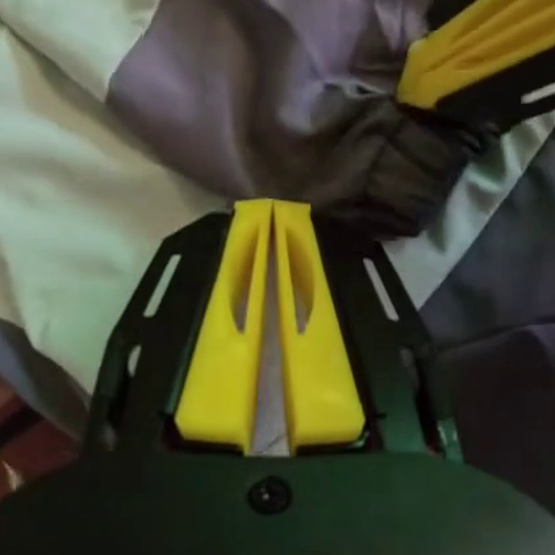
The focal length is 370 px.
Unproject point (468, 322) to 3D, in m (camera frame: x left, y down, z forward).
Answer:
(-0.092, 0.024, 0.167)

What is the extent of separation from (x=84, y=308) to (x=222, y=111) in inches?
5.47

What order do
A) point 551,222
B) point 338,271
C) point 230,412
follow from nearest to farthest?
point 230,412, point 338,271, point 551,222

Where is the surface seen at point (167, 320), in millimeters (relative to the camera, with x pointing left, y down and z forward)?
(25, 10, 83)

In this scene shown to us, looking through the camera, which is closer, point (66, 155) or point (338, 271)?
point (338, 271)

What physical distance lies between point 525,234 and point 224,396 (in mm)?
166

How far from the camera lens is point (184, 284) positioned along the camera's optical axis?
0.297 ft

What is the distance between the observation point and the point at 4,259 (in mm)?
206

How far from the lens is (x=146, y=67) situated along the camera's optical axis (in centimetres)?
18.7

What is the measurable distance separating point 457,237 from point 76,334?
21.6cm

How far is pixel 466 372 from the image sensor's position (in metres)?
0.164

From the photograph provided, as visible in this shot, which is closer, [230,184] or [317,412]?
[317,412]

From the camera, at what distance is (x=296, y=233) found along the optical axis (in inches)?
4.21

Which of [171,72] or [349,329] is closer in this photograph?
[349,329]

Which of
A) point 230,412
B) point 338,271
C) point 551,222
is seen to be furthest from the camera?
point 551,222

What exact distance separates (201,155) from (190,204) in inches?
1.08

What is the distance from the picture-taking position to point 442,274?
0.561ft

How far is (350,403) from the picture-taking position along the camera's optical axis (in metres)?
0.071

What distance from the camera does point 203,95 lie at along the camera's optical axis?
18.0cm

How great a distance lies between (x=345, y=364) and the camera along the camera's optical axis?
0.077m

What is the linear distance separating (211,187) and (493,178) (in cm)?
14.4

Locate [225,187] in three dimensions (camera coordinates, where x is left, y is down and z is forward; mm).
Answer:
(26, -45, 183)

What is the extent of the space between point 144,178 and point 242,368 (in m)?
0.158
